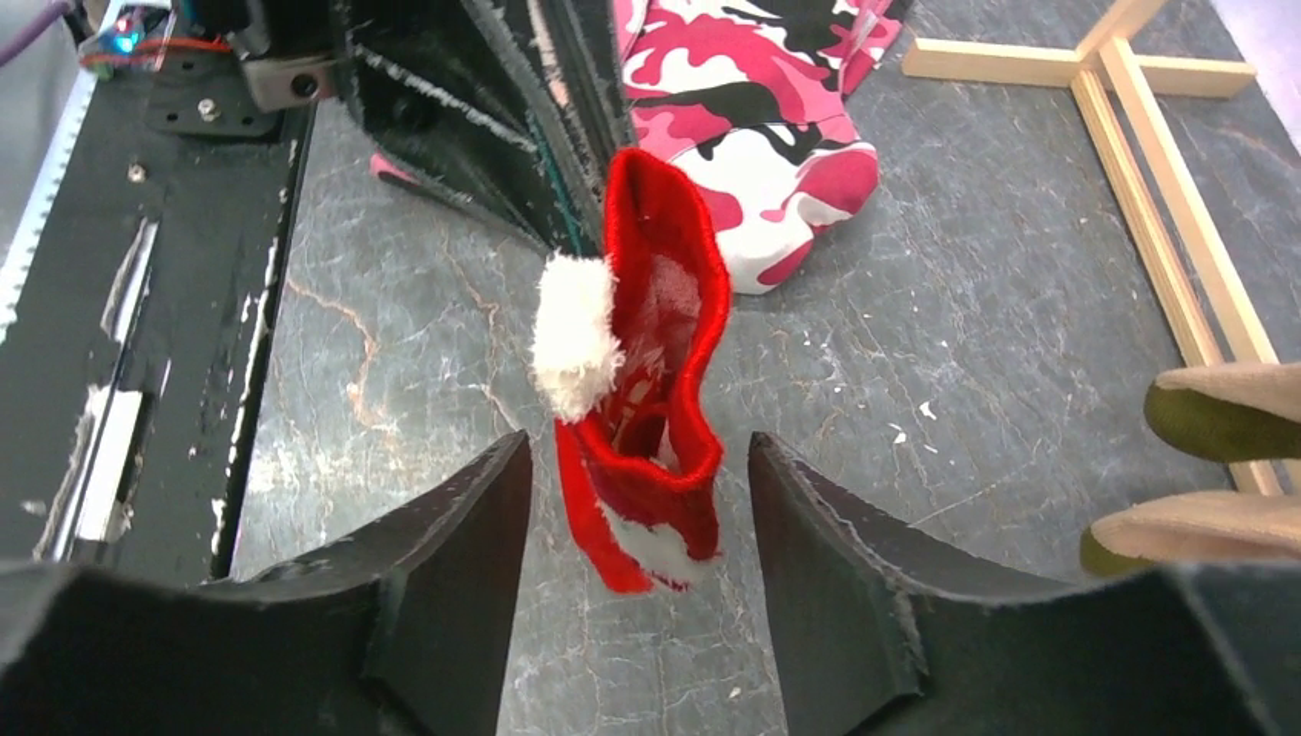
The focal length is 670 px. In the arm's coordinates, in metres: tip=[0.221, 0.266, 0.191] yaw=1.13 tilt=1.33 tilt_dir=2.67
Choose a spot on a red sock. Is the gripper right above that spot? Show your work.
Red sock: at (634, 307)
Going straight down, the gripper lands at: (640, 444)
Offset right in the picture ≈ -0.006 m
Offset up in the picture ≈ 0.011 m
Picture right, in the arm's axes = (cos(yaw), sin(yaw)) = (cos(1.13), sin(1.13)) = (0.427, 0.904)
Picture up, in the arm's axes = (-sin(yaw), cos(yaw)) = (-0.904, 0.427)
Move = offset right * picture right + offset up * picture up = -0.006 * (0.427, 0.904) + 0.011 * (-0.904, 0.427) = (-0.013, -0.001) m
Goal = tip + move = (0.221, 0.266) + (-0.013, -0.001) = (0.208, 0.265) m
Length of the move = sqrt((-0.013)^2 + (-0.001)^2) = 0.013 m
Lined up (within 0.02 m)? 0.013 < 0.02, so yes
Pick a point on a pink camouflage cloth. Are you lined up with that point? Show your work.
Pink camouflage cloth: at (743, 69)
Going straight down, the gripper lands at: (640, 444)
Offset right in the picture ≈ 0.080 m
Offset up in the picture ≈ 0.289 m
Picture right, in the arm's axes = (cos(yaw), sin(yaw)) = (cos(1.13), sin(1.13)) = (0.427, 0.904)
Picture up, in the arm's axes = (-sin(yaw), cos(yaw)) = (-0.904, 0.427)
Move = offset right * picture right + offset up * picture up = 0.080 * (0.427, 0.904) + 0.289 * (-0.904, 0.427) = (-0.227, 0.196) m
Goal = tip + move = (0.221, 0.266) + (-0.227, 0.196) = (-0.006, 0.462) m
Length of the move = sqrt((-0.227)^2 + 0.196^2) = 0.300 m
Lined up (within 0.02 m)? 0.300 >= 0.02, so no
